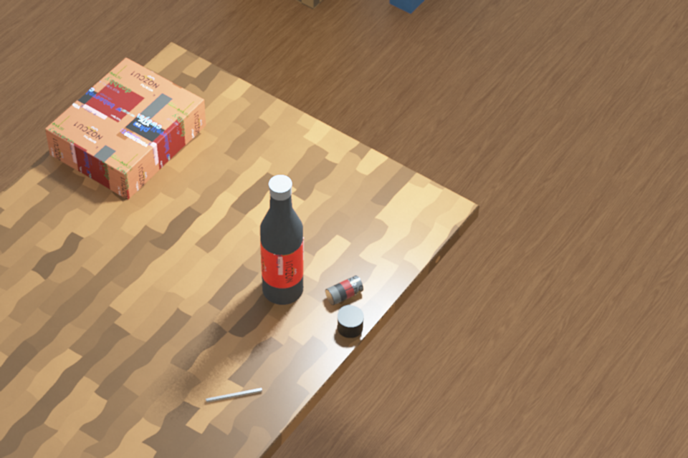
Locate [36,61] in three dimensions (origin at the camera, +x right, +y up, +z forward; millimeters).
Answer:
(-746, 405, 3809)

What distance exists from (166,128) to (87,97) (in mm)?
141

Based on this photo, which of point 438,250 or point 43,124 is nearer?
point 438,250

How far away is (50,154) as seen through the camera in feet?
7.96

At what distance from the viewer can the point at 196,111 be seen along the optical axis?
2424 millimetres

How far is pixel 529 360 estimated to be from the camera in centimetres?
327.5

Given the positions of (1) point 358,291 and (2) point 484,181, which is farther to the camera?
(2) point 484,181

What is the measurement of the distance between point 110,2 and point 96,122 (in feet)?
5.32

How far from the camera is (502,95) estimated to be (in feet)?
12.34

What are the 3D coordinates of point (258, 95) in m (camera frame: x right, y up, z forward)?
(-0.137, 0.214, 2.517)

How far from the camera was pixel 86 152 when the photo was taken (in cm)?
235.4

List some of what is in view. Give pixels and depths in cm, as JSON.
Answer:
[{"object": "battery", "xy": [344, 290], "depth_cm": 224.2}, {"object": "box", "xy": [126, 127], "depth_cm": 238.6}]

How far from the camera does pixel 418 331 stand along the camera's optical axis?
130.61 inches

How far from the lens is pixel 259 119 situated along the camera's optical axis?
2483 millimetres

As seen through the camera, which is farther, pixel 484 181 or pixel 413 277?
pixel 484 181

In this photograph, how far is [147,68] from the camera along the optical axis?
2.55m

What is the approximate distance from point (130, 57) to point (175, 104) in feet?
4.75

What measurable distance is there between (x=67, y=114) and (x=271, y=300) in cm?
44.9
